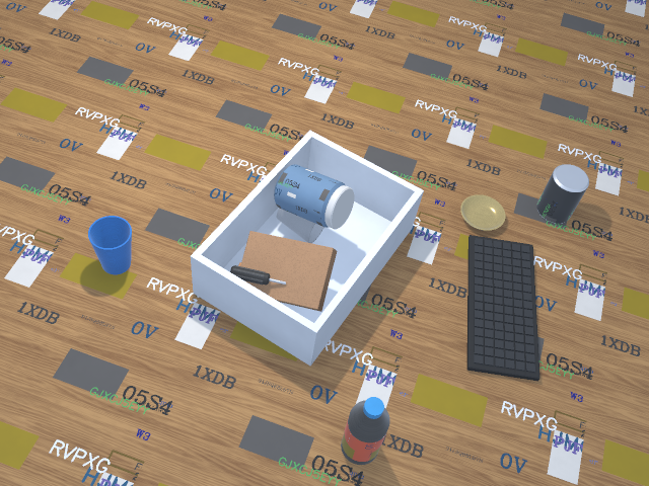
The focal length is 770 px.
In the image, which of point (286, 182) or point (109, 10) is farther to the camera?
point (109, 10)

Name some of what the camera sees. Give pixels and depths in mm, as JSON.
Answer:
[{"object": "screwdriver", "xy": [253, 275], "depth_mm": 1360}, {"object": "bowl", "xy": [483, 213], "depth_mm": 1600}, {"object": "jar", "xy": [313, 196], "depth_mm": 1380}, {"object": "keyboard", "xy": [502, 309], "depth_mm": 1448}]

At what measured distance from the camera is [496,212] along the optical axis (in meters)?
1.600

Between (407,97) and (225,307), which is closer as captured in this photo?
(225,307)

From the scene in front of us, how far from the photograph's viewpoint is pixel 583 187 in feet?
5.003

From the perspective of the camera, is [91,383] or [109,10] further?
[109,10]

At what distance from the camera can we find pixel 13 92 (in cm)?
167.7

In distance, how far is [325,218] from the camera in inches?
54.46

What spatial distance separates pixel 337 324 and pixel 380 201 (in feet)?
0.963

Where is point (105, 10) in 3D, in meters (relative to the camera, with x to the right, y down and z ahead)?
(-0.530, -0.565, 1.867)

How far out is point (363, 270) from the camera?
52.93 inches

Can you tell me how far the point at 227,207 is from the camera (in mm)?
1549

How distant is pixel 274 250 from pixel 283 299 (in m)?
0.091

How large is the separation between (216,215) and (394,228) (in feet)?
1.210

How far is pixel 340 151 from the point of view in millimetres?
1505

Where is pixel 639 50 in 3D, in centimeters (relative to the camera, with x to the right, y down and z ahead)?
(81.1, -49.8, 198.0)

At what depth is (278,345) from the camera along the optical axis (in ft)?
4.509

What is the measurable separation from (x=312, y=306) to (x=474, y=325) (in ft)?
1.014
